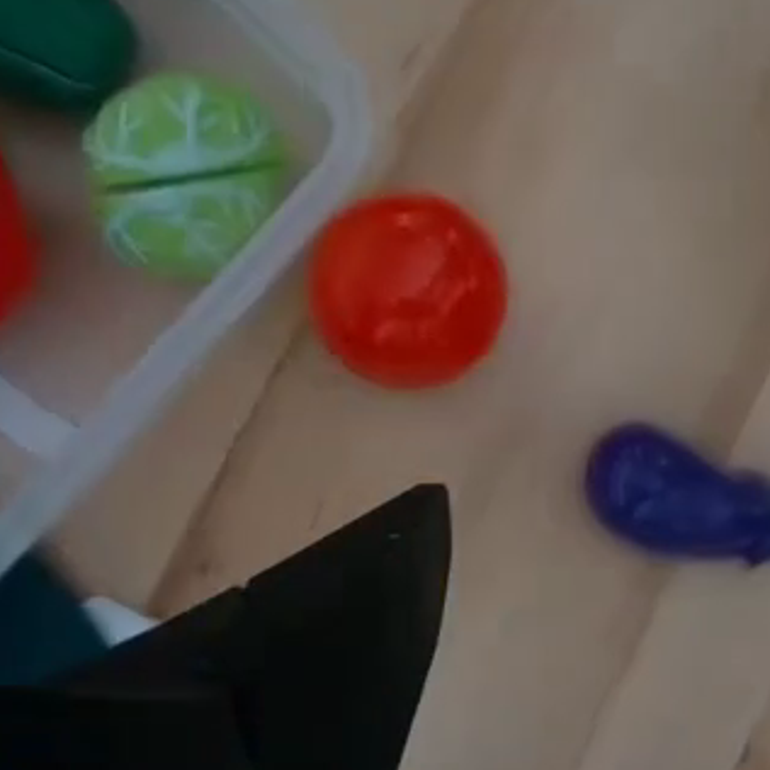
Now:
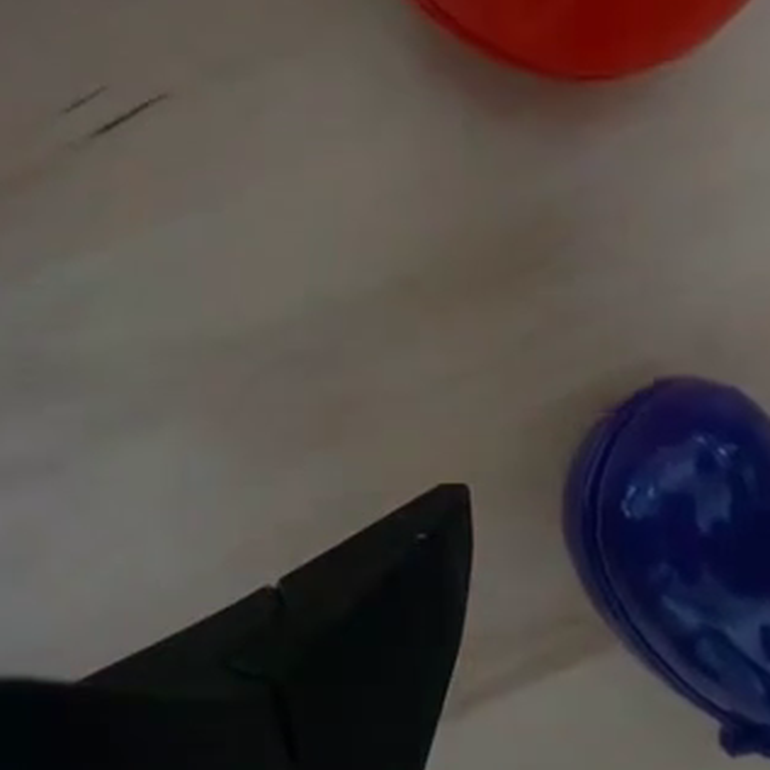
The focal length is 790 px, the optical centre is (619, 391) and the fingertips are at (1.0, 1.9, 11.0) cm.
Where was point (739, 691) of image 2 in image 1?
[727, 539]
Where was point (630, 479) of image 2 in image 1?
[611, 487]
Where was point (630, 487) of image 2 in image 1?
[613, 490]
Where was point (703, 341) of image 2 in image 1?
[606, 409]
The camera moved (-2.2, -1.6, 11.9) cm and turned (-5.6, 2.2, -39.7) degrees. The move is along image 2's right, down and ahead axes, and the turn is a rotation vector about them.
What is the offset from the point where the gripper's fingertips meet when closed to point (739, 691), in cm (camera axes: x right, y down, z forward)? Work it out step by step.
In image 1: (727, 539)
Lens distortion: small
Corrected for the turn = (727, 539) rotated by (5.6, -2.2, 39.7) degrees = (605, 490)
Disparity in y = 490 − 691 = -201 px
Pixels from centre = 490 − 391 = 99 px
Depth = (focal length × move down − pixels from centre × move ahead) ÷ disparity = (790 × (-1.6) − 99 × 11.9) ÷ (-201) = (-1264 − 1178.1) ÷ (-201) = -2442.1 ÷ (-201) = 12.1 cm
Right of the camera = (x − centre x) × depth ÷ focal length = (739 − 619) × 12.1 ÷ 790 = 1.8 cm
Down from the camera = (y − centre y) × depth ÷ focal length = (691 − 391) × 12.1 ÷ 790 = 4.6 cm
Offset = (right, down, depth) − fingertips = (1.8, 4.6, 12.1) − (1.0, 1.9, 11.0) = (0.8, 2.7, 1.1) cm
Between the fingers? no
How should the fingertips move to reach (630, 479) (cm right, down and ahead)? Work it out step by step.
In image 1: (611, 487)
Lens distortion: small
Corrected for the turn = (611, 487) rotated by (5.6, -2.2, 39.7) degrees = (549, 378)
Disparity in y = 378 − 479 = -101 px
Pixels from centre = 378 − 391 = -13 px
Depth = (focal length × move down − pixels from centre × move ahead) ÷ disparity = (790 × (-1.6) − (-13) × 11.9) ÷ (-101) = (-1264 − (-154.7)) ÷ (-101) = -1109.3 ÷ (-101) = 11.0 cm
Right of the camera = (x − centre x) × depth ÷ focal length = (630 − 619) × 11.0 ÷ 790 = 0.2 cm
Down from the camera = (y − centre y) × depth ÷ focal length = (479 − 391) × 11.0 ÷ 790 = 1.2 cm
Offset = (right, down, depth) − fingertips = (0.2, 1.2, 11.0) − (1.0, 1.9, 11.0) = (-0.8, -0.7, 0.0) cm
Between the fingers? yes
